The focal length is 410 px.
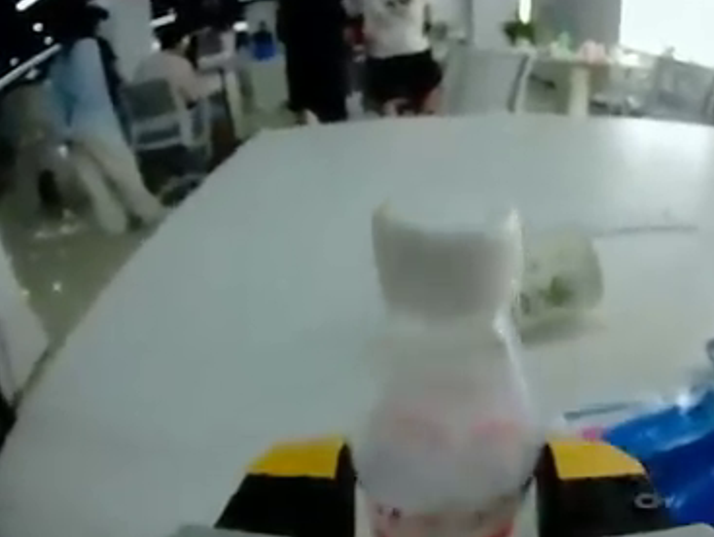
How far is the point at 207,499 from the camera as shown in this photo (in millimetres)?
211

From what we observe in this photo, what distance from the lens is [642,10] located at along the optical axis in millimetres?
2698

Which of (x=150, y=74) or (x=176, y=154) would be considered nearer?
(x=150, y=74)

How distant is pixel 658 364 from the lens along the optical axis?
0.773 ft

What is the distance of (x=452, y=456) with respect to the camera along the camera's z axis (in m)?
0.088

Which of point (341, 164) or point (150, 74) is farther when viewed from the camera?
point (150, 74)

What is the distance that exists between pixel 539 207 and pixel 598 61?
9.892 ft

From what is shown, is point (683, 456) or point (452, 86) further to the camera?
point (452, 86)

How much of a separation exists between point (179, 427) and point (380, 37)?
100.39 inches

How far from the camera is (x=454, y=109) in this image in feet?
4.814

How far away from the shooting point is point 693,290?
0.291 metres

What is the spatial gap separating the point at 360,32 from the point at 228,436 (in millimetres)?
2619

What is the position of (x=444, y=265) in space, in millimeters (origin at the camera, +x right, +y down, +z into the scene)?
(16, -1, 75)

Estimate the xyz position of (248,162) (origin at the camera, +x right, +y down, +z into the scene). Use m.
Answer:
(-0.218, -0.203, 0.773)

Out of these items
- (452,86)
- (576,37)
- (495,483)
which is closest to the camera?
(495,483)

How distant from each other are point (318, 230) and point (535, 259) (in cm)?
27.4

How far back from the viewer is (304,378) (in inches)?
11.37

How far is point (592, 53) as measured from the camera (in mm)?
2536

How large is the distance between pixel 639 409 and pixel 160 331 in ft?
1.297

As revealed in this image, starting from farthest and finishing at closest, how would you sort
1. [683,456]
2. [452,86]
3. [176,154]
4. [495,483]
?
[176,154] → [452,86] → [683,456] → [495,483]

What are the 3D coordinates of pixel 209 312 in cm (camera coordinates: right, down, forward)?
(-14.1, 4.0, 37.2)

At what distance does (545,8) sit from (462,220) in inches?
253.22

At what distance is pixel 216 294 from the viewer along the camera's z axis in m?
0.396
